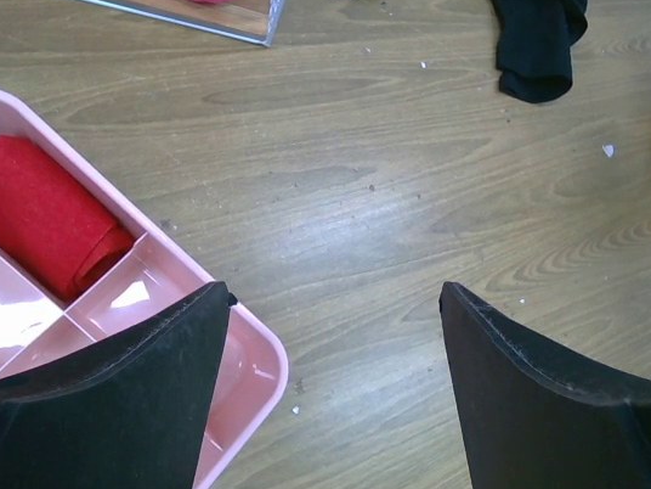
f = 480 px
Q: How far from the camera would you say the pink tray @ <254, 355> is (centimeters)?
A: 31.6
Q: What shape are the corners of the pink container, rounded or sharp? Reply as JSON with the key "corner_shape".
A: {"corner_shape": "rounded"}
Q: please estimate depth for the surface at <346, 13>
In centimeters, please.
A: 43.0
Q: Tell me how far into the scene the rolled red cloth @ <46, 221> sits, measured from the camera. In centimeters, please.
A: 27.5
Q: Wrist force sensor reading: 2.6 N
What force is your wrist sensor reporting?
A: My wrist force sensor is reporting 2.6 N.
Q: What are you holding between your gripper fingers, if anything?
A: I am not holding anything; the space between my fingers is empty.
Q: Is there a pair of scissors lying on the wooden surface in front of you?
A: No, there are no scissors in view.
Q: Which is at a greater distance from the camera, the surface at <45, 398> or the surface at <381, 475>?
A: surface at <381, 475>
